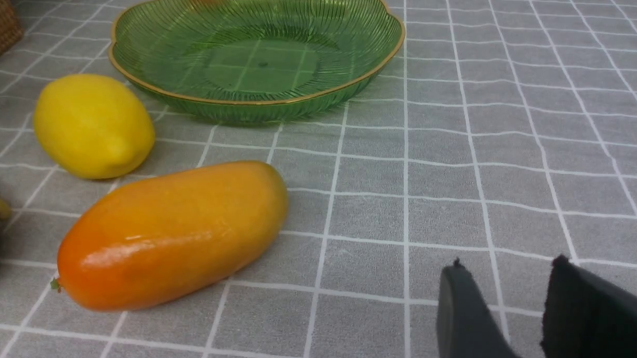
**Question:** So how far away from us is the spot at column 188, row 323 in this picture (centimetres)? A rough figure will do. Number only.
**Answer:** 24

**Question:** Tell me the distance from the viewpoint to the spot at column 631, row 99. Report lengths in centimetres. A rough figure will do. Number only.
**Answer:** 40

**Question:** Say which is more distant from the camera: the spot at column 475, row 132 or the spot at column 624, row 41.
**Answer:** spot at column 624, row 41

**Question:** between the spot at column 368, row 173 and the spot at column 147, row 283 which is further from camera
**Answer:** spot at column 368, row 173

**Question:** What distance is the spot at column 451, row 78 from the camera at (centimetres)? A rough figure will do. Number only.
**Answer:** 42

